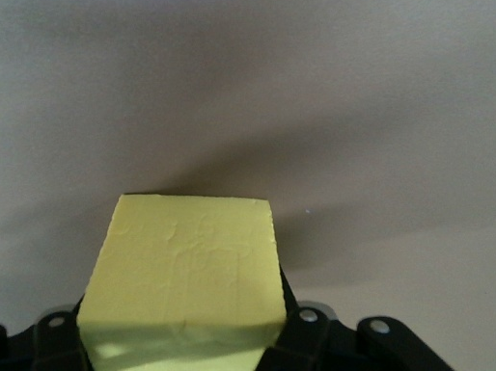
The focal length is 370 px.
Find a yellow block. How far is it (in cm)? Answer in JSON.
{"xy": [183, 294], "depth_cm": 11.3}
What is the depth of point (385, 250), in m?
0.164
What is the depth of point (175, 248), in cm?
12.8
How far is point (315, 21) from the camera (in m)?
0.116
